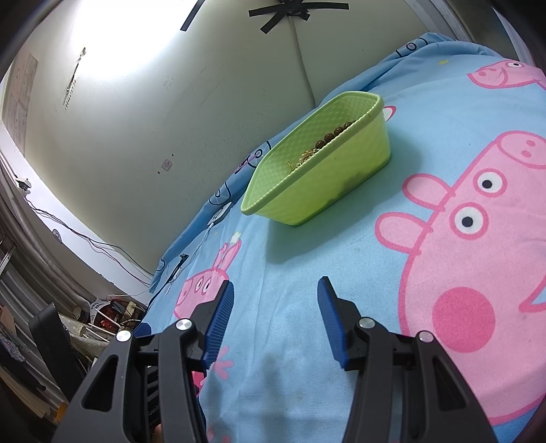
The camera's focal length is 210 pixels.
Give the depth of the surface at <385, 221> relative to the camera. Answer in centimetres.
13.0 centimetres
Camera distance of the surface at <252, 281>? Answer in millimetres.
216 millimetres
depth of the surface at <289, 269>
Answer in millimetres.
182 millimetres
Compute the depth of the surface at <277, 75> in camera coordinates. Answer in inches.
13.7 inches
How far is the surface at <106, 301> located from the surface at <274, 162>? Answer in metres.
0.979 metres
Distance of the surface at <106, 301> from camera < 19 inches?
nope
